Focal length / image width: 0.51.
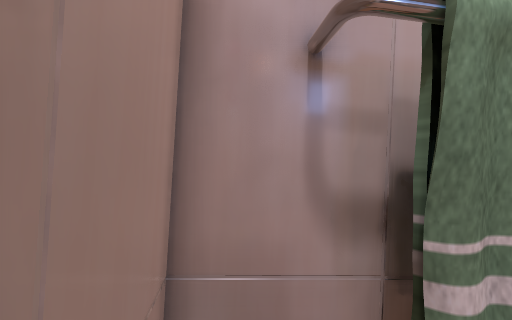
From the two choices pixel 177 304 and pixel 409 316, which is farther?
pixel 409 316

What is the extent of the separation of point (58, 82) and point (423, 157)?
228 mm

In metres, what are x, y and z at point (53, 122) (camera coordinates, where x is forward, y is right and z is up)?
(0.072, -0.055, 0.010)

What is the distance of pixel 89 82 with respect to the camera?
88 mm

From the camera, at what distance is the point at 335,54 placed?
0.881 ft

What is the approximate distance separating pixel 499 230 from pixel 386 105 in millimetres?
142

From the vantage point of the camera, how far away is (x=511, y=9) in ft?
0.621

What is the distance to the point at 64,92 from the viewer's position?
2.95 inches

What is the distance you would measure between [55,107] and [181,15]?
0.691ft

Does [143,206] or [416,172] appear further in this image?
[416,172]

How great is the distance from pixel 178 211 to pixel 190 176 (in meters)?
0.034

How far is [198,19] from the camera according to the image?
25.2 centimetres

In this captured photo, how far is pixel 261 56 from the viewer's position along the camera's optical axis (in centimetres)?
25.9

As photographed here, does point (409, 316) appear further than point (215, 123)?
Yes

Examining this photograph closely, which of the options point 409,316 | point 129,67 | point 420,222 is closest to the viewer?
point 129,67

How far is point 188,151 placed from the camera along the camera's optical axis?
0.818 feet

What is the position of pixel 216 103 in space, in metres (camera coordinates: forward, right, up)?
(0.253, -0.038, 0.054)

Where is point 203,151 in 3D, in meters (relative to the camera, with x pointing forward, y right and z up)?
(0.251, -0.050, 0.008)

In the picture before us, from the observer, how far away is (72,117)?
3.13 inches

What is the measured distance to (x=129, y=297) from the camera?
0.467ft

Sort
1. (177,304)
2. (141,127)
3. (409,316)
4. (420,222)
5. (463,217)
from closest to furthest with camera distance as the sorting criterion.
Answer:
1. (141,127)
2. (463,217)
3. (420,222)
4. (177,304)
5. (409,316)

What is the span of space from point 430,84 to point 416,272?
5.75 inches

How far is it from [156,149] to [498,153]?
0.801 feet
